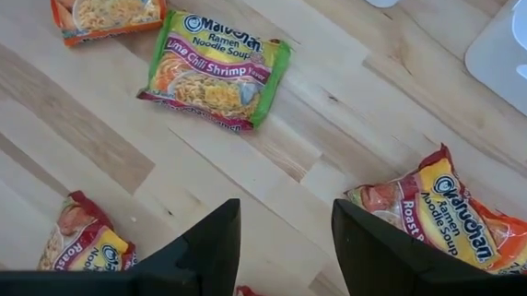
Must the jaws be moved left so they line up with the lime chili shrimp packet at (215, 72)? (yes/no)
Yes

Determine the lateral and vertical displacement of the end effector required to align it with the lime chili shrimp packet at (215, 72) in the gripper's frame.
Left: 5.9 centimetres and up: 3.3 centimetres

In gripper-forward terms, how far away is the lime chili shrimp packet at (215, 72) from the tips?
About 24.3 centimetres

